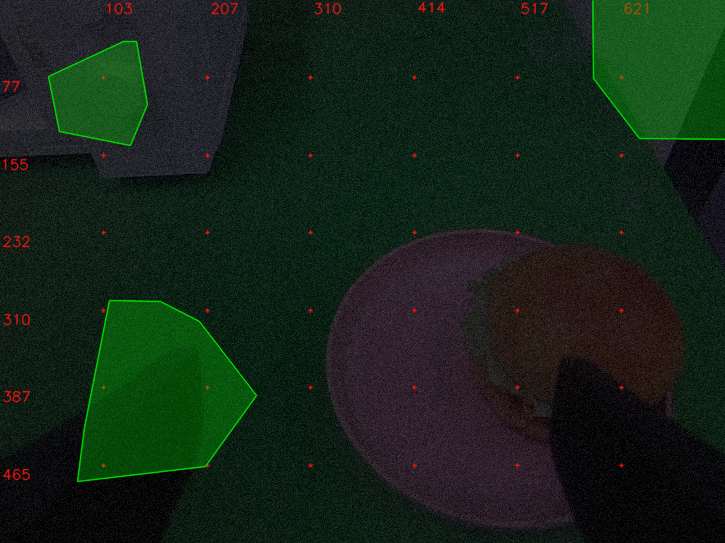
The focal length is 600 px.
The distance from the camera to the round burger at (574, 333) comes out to 12.2 inches.
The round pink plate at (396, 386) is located 11.0 inches from the end effector's fingertips.
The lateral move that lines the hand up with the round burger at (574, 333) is 4.0 inches to the right.
